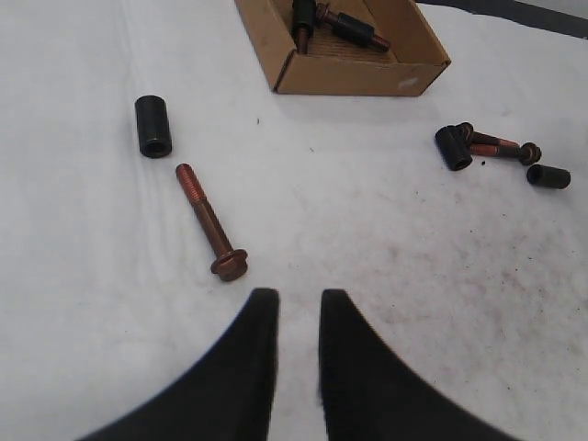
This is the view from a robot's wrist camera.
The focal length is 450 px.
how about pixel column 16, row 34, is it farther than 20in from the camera No.
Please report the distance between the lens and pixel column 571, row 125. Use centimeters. Approximately 48.8cm.
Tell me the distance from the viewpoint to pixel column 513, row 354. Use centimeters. About 29.0cm from the camera.
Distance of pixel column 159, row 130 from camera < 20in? Yes.
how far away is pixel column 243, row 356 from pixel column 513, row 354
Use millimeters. Looks like 264mm.
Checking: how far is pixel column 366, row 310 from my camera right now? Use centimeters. Approximately 26.5cm.
